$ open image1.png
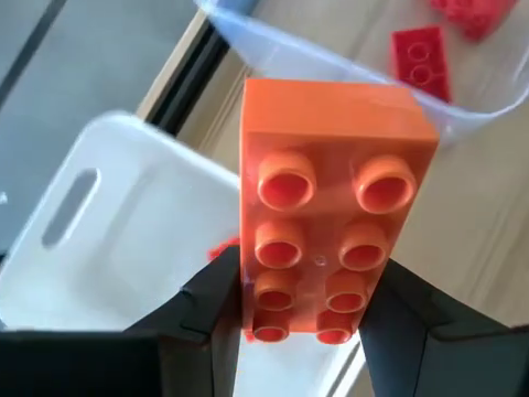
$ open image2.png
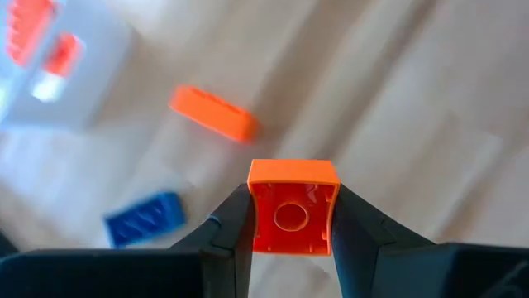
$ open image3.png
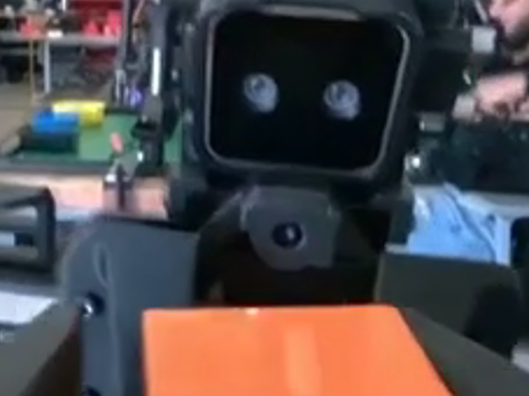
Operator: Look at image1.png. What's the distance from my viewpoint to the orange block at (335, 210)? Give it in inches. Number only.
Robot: 2.5
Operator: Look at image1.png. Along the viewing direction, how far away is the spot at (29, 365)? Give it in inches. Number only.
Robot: 1.4
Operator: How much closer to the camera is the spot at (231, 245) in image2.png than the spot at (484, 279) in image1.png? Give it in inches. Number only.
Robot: 6.3
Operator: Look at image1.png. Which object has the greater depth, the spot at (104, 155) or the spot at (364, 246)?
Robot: spot at (104, 155)
